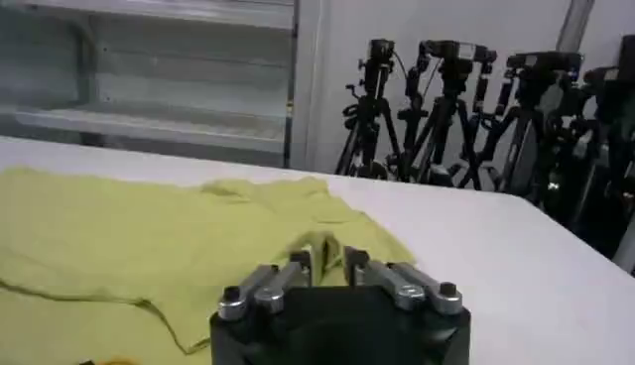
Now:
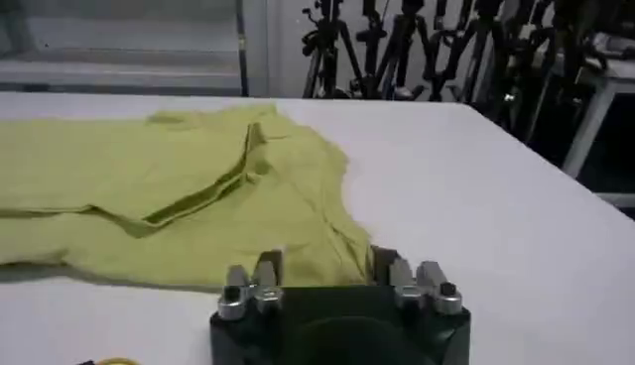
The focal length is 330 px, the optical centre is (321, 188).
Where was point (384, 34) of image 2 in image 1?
[425, 114]
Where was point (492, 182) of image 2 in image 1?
[576, 301]
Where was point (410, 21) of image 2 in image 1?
[451, 103]
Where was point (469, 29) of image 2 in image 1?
[509, 115]
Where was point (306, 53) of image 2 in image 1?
[348, 126]
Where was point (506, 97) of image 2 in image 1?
[550, 186]
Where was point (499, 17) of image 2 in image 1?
[540, 107]
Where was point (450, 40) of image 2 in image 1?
[489, 123]
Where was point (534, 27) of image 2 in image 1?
[574, 117]
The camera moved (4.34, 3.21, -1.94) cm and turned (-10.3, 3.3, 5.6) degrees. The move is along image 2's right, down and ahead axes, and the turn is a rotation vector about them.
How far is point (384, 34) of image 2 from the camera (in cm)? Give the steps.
Same point in image 1: (425, 114)
Lens distortion: small
With the camera's turn undone = (425, 114) rotated by (10.3, -3.3, -5.6) degrees = (399, 41)
Disparity in x = 399 - 384 = 15 px
Pixels from centre = 399 - 321 = 78 px
Depth = (focal length × move right - pixels from centre × move ahead) / disparity = (330 × 4.34 - 78 × (-1.94)) / 15 = (1432.2 - (-151.32)) / 15 = 1583.52 / 15 = 105.6 cm
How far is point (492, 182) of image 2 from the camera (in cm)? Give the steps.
Same point in image 1: (576, 301)
Lens distortion: small
With the camera's turn undone = (576, 301) rotated by (10.3, -3.3, -5.6) degrees = (545, 213)
Disparity in x = 545 - 492 = 53 px
Pixels from centre = 545 - 321 = 224 px
Depth = (focal length × move right - pixels from centre × move ahead) / disparity = (330 × 4.34 - 224 × (-1.94)) / 53 = (1432.2 - (-434.56)) / 53 = 1866.76 / 53 = 35.2 cm
